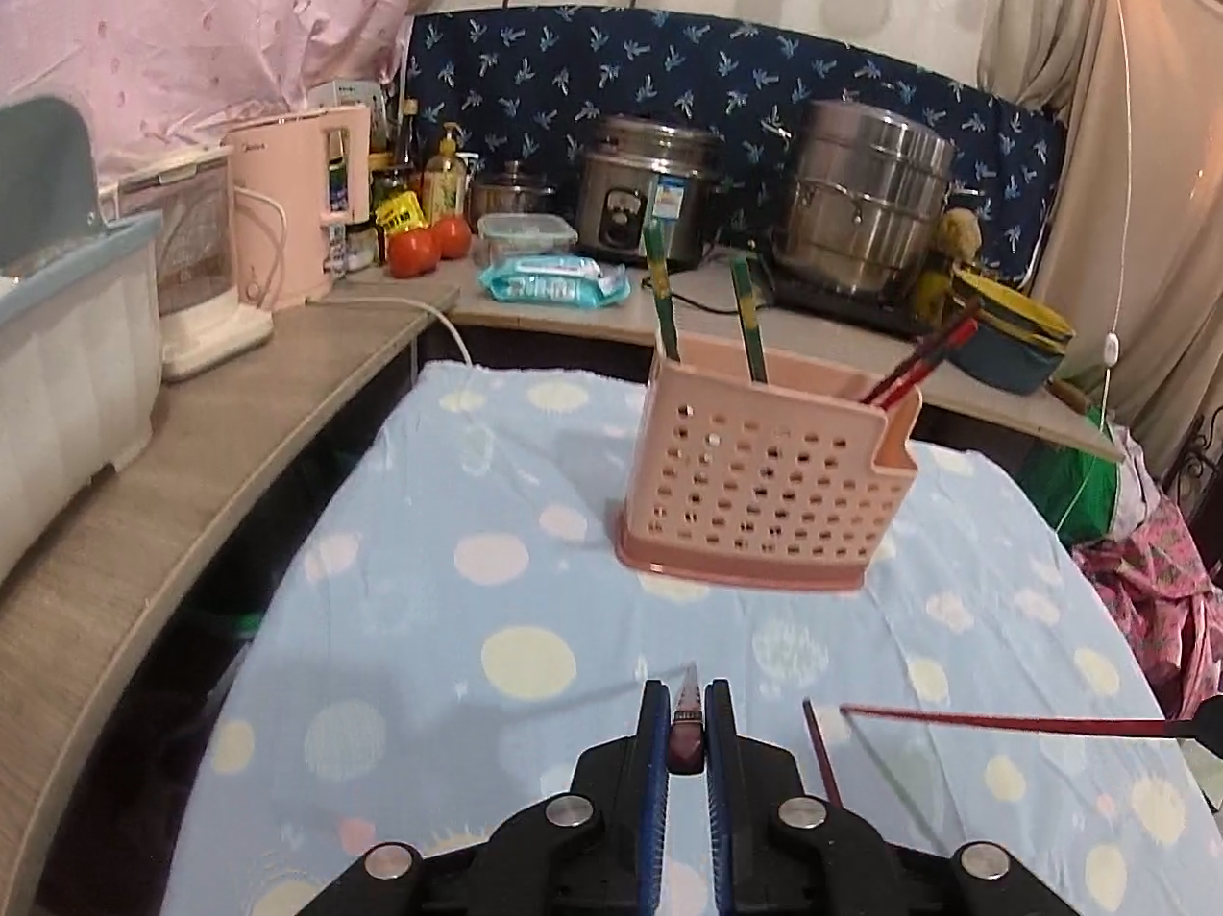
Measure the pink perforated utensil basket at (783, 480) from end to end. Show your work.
Real size ≈ 15.9 cm
Edge pixels: (747, 585), (798, 356)
Size in pixels = √((798 - 747)² + (585 - 356)²) = 235 px
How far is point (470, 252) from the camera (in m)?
0.888
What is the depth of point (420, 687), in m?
0.288
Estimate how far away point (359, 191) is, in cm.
52.4
